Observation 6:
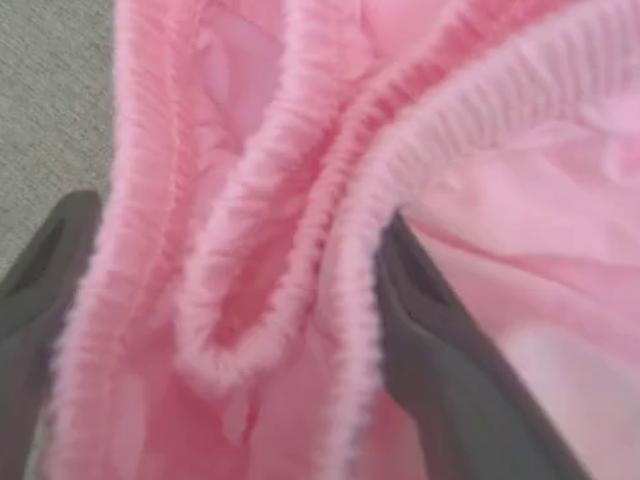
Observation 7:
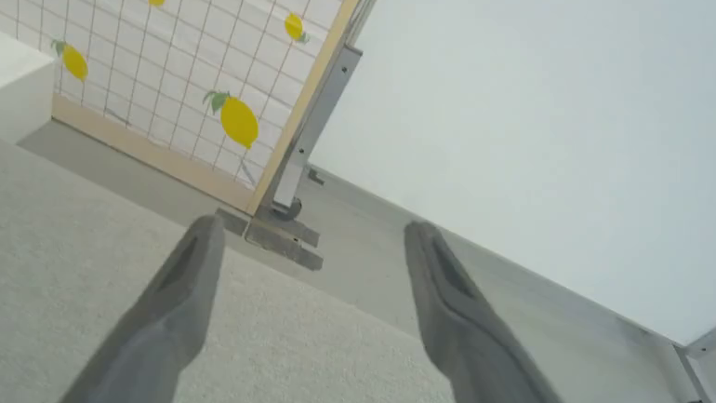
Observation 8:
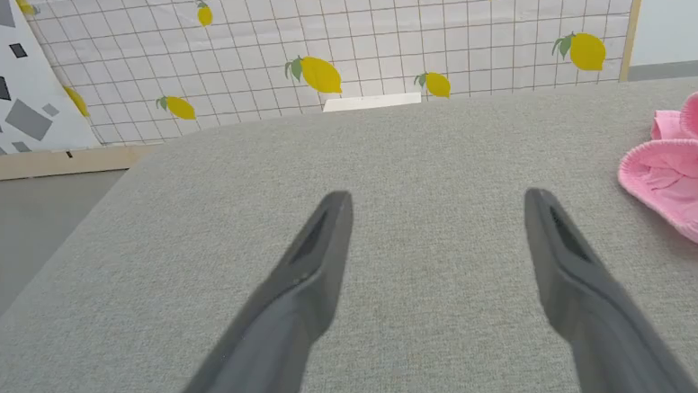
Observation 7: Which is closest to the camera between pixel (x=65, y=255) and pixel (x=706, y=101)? pixel (x=65, y=255)
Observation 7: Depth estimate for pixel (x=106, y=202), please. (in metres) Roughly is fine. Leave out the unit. 0.38
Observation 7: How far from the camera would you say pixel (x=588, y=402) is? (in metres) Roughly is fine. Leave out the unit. 1.09
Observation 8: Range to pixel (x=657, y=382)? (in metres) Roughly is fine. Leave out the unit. 0.06
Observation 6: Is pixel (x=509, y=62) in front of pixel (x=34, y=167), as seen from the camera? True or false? true
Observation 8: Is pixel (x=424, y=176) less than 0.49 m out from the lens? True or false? true
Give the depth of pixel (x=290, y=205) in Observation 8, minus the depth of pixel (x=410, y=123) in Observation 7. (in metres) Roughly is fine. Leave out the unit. -0.65
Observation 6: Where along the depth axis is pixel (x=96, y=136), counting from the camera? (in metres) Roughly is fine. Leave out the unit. 0.15
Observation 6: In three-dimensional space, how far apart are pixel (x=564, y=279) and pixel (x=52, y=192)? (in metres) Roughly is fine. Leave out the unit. 0.11
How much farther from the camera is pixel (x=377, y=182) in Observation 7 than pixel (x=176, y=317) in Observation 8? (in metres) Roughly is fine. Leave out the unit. 0.80
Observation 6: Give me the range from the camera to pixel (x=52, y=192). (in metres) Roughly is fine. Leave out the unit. 0.15
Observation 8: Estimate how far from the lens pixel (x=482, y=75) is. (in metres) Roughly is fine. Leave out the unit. 0.93
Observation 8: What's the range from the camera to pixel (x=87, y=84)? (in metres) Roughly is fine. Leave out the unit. 1.05
